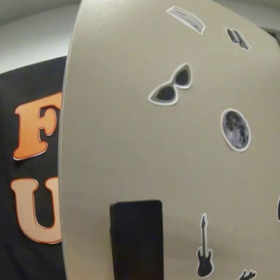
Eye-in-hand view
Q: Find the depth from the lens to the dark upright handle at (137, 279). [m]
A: 0.118 m
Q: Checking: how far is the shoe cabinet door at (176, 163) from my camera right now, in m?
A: 0.189 m
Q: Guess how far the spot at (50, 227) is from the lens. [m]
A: 0.799 m
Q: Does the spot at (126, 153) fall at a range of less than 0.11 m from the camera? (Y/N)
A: N
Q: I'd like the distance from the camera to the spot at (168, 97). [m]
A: 0.203 m
